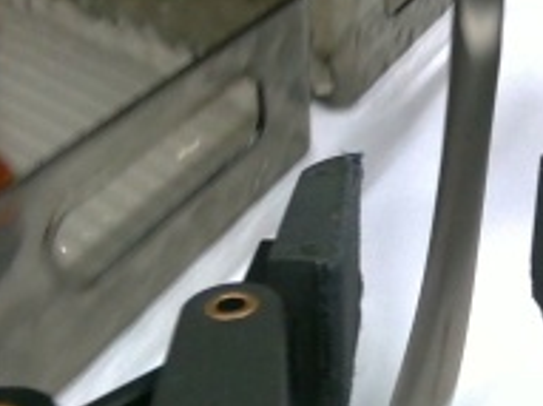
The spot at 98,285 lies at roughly 188mm from the camera.
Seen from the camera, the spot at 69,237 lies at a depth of 239mm.
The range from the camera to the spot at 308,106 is 241mm.
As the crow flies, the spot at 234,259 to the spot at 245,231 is 13mm.
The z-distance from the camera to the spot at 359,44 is 259mm.
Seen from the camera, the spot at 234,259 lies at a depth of 227mm.
